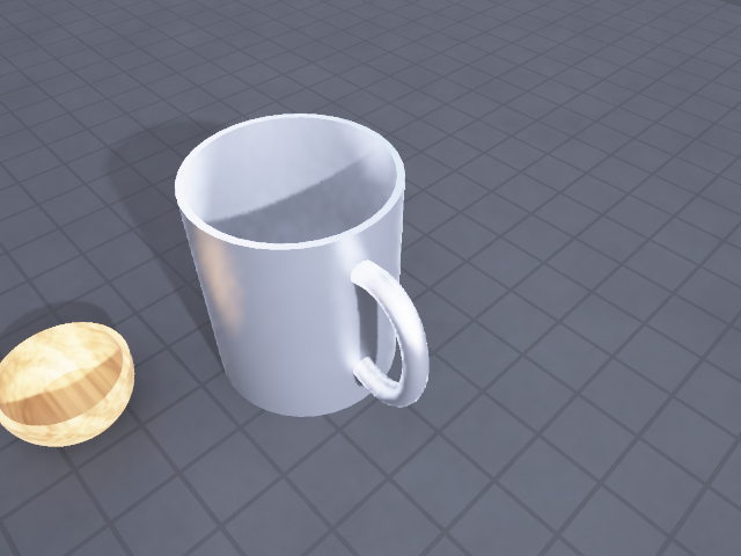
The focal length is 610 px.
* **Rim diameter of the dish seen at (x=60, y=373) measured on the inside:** 5 cm
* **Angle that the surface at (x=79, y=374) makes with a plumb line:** 88 degrees
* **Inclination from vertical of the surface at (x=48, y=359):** 19 degrees
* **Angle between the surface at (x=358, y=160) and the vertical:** 0 degrees
